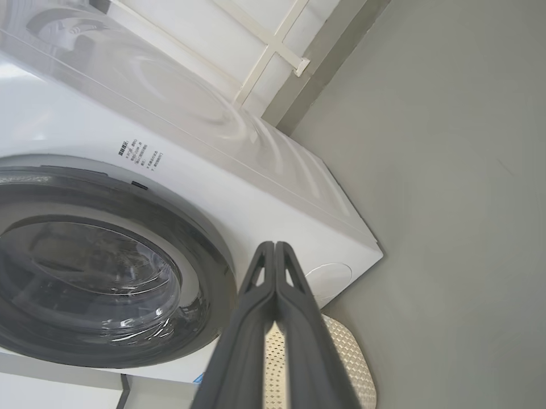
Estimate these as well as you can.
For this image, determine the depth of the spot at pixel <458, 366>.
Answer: 14.1 inches.
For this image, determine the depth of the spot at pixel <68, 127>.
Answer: 11.6 inches.
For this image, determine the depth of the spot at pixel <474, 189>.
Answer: 17.1 inches.
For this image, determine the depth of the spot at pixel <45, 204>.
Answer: 12.3 inches.
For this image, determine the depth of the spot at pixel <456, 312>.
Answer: 15.2 inches.
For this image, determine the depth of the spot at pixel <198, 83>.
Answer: 22.3 inches.
